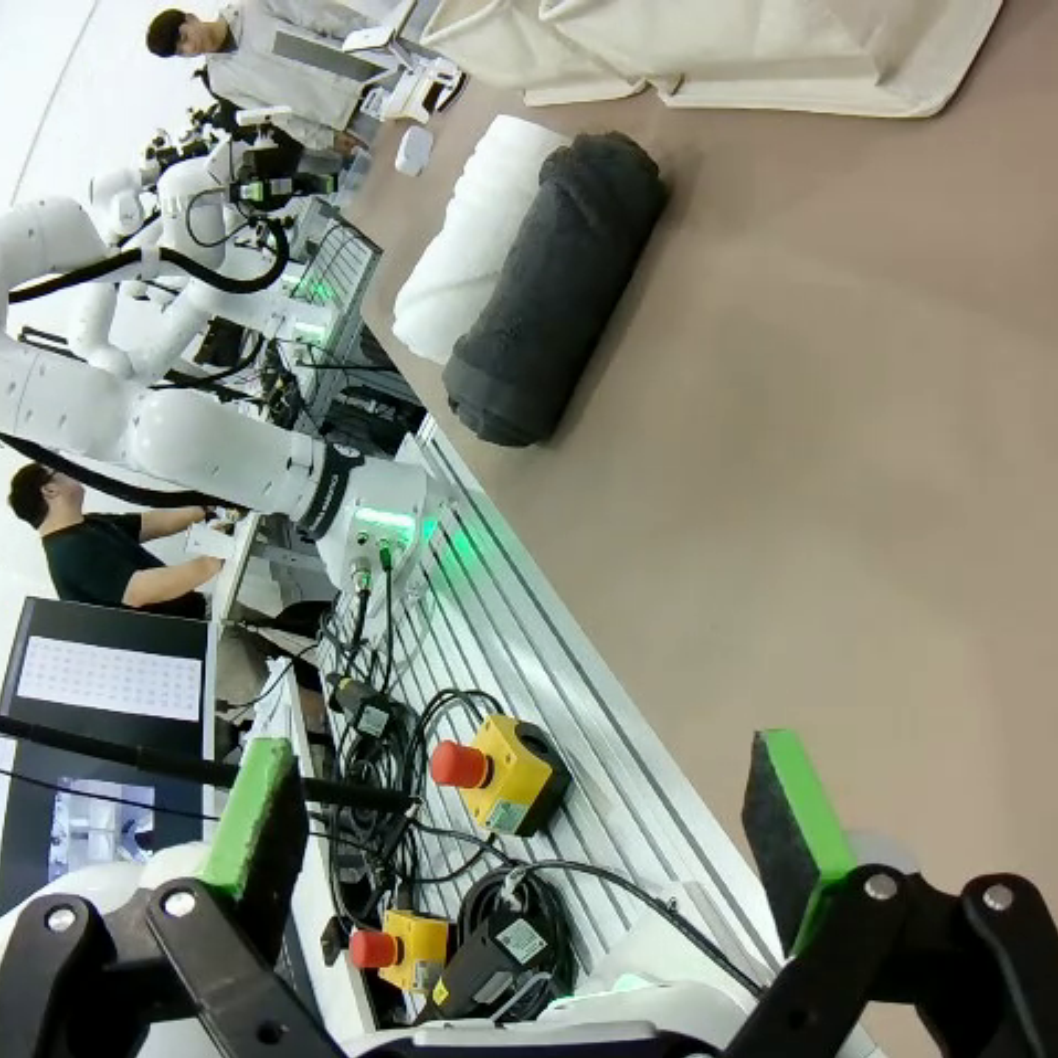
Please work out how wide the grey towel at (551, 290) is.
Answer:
About 77 millimetres.
